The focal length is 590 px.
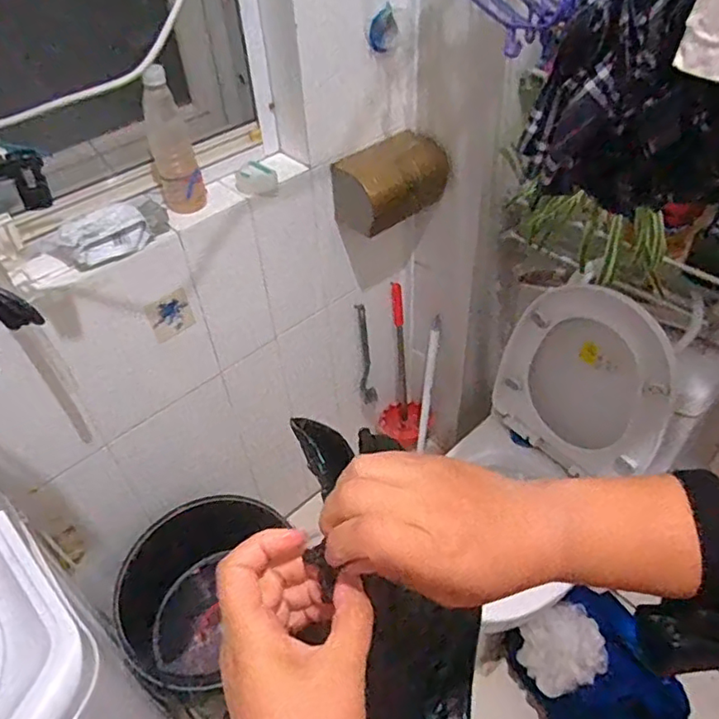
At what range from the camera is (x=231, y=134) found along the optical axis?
3.591ft

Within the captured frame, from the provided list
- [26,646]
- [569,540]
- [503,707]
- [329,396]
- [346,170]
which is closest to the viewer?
[569,540]

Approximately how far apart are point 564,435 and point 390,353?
0.511 metres

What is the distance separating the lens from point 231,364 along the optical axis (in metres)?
1.222

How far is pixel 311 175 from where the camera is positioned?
111.2cm

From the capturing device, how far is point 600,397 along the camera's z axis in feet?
3.927

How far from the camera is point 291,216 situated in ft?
3.715

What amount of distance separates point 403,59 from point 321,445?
3.118ft

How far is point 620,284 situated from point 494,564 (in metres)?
1.006

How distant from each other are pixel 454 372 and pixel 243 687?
54.03 inches

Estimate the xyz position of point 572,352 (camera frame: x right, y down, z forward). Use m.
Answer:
(0.429, -0.014, 1.184)

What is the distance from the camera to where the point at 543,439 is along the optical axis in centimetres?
128.0

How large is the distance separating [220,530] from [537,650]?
2.367 ft

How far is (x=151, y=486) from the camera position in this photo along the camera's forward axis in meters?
1.213

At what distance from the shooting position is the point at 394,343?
1575mm

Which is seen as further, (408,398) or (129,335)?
(408,398)

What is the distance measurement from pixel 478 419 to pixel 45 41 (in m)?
1.297

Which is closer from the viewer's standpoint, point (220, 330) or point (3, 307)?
point (3, 307)

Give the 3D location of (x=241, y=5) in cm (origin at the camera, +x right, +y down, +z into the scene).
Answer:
(-19.4, -58.3, 96.8)

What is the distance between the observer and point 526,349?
4.017ft

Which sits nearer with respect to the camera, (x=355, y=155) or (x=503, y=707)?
(x=355, y=155)

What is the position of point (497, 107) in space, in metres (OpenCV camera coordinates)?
(0.260, -0.477, 1.110)

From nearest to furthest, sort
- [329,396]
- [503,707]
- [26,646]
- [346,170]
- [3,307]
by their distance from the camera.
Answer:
[3,307], [26,646], [346,170], [503,707], [329,396]
